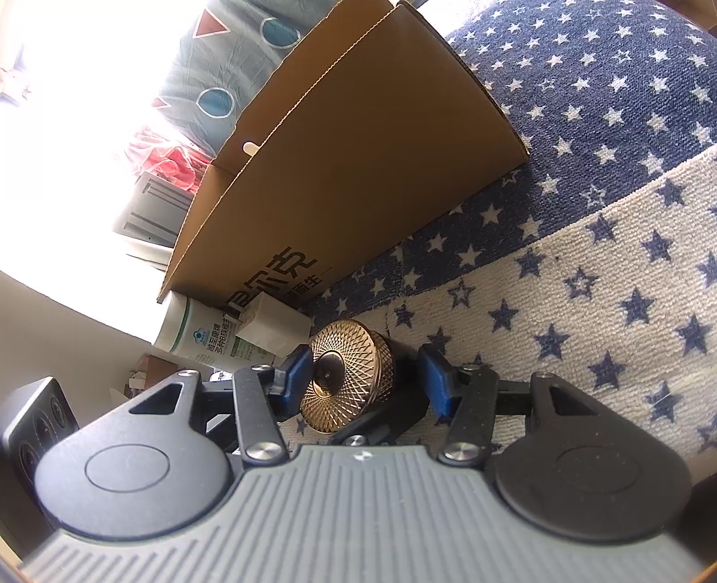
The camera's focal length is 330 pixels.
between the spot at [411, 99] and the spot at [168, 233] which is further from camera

spot at [168, 233]

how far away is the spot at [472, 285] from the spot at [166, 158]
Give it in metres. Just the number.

2.303

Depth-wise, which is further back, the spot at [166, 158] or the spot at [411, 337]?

spot at [166, 158]

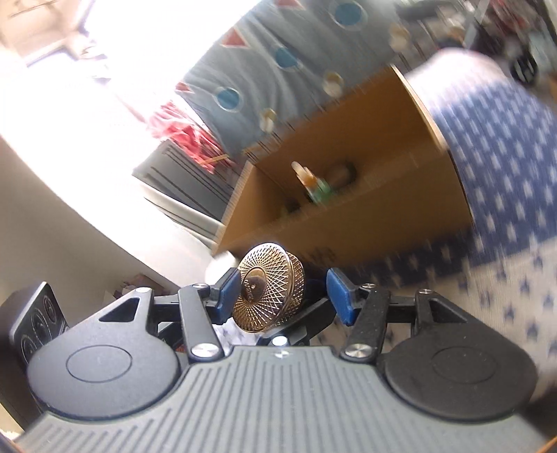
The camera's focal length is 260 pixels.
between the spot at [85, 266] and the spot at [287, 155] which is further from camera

spot at [85, 266]

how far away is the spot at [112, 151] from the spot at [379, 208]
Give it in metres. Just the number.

2.252

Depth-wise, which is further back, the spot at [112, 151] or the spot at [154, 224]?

spot at [112, 151]

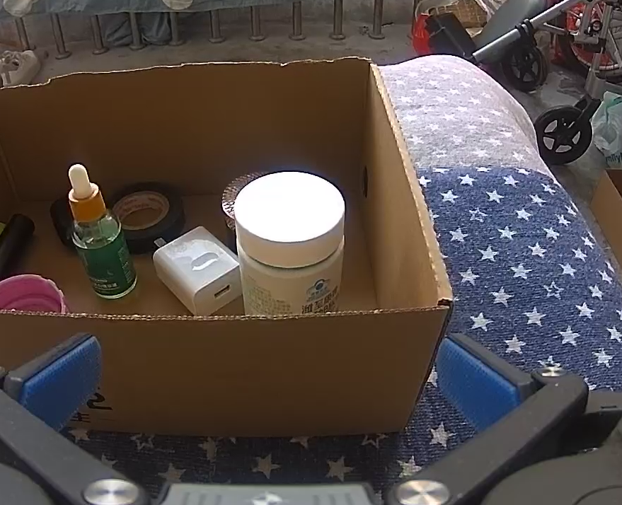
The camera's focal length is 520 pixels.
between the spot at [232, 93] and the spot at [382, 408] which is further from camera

spot at [232, 93]

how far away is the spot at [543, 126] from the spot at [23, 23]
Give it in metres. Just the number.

1.866

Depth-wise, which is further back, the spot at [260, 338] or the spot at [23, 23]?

spot at [23, 23]

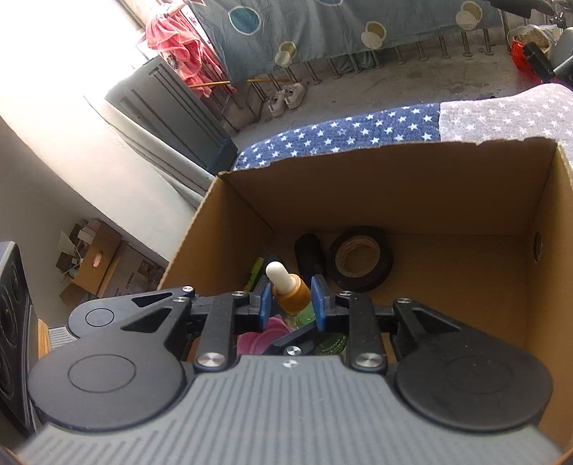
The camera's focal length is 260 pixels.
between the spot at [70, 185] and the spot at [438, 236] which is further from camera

spot at [70, 185]

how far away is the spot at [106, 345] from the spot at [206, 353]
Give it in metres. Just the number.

0.028

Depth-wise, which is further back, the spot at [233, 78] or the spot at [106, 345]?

spot at [233, 78]

